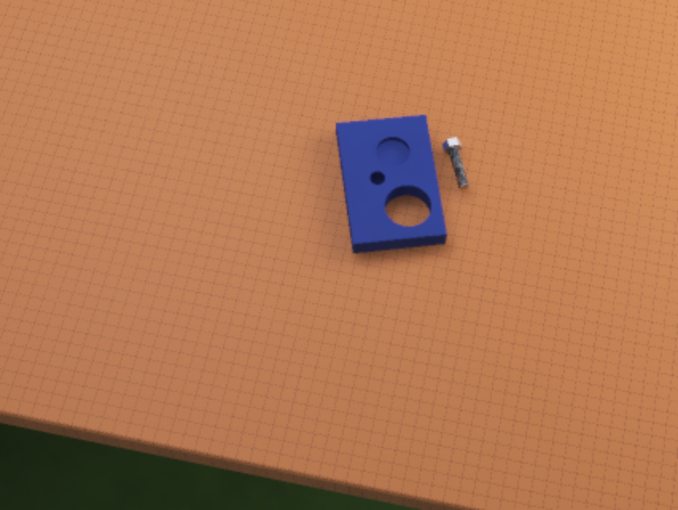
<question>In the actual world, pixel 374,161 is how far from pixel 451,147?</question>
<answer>0.074 m</answer>
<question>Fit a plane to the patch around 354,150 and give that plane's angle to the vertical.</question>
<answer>90 deg</answer>
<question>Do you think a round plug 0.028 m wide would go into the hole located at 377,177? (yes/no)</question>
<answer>no</answer>
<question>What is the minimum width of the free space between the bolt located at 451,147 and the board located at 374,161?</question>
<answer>0.012 m</answer>
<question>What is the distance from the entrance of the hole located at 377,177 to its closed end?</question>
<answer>0.013 m</answer>
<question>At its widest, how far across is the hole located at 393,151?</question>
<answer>0.031 m</answer>
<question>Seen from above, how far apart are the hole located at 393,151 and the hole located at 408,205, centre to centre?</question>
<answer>0.058 m</answer>
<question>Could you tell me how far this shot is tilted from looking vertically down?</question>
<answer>27 deg</answer>
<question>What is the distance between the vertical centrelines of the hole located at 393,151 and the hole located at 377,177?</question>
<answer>0.032 m</answer>
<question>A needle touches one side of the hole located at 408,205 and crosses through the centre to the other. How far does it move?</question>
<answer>0.042 m</answer>
